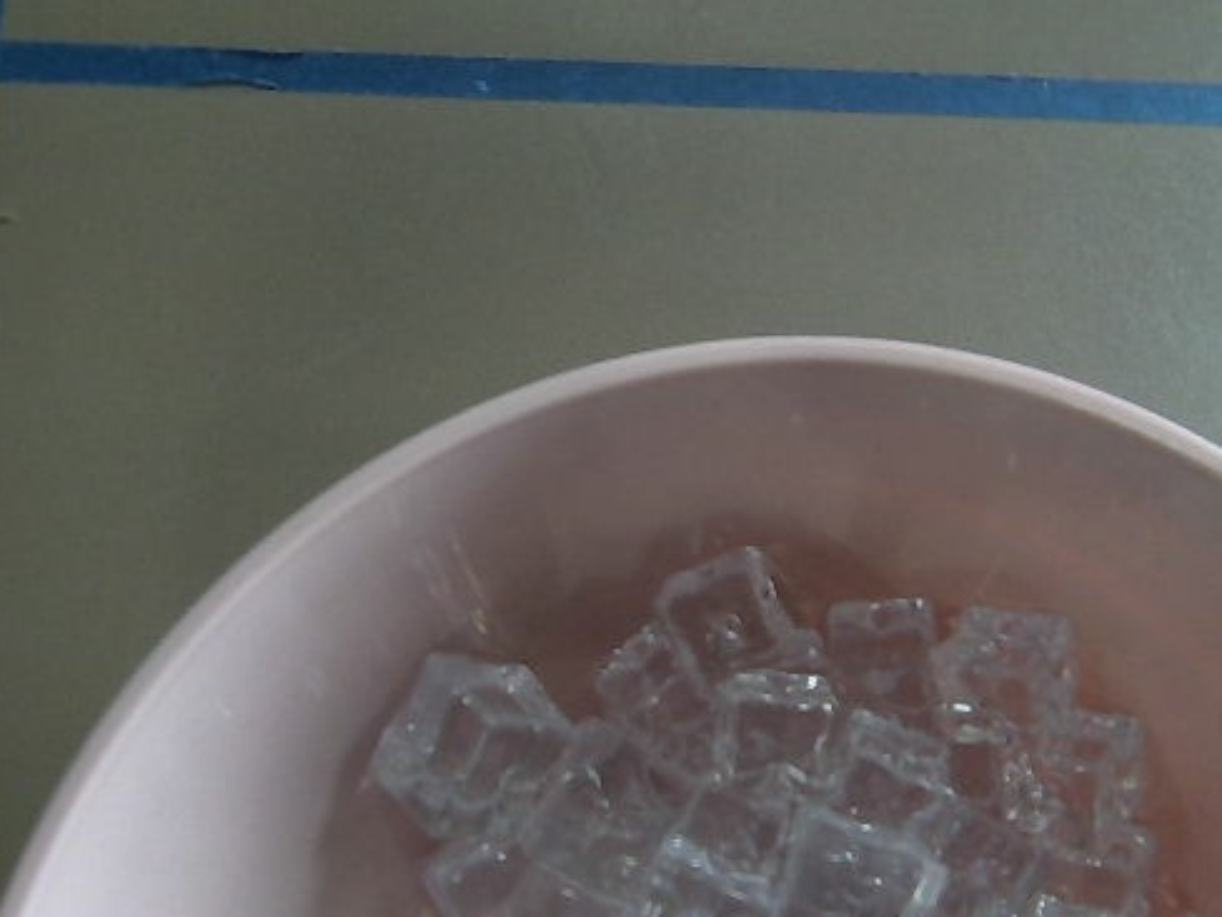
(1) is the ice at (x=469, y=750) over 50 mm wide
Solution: No
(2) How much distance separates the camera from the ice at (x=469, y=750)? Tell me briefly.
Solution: Roughly 197 mm from the viewpoint.
